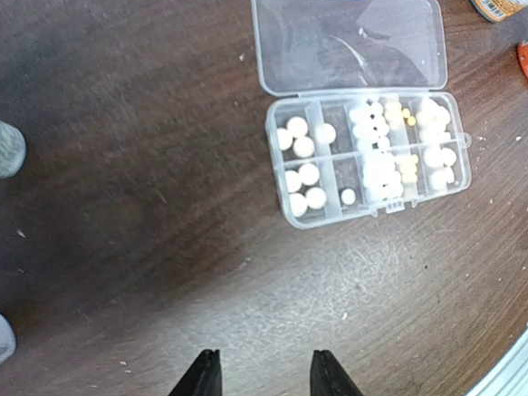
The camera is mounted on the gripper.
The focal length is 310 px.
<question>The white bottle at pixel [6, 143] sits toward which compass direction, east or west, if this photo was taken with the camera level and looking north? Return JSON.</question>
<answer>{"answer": "west"}</answer>
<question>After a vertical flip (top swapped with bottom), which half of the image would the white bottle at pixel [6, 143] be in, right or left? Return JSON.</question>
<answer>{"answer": "left"}</answer>
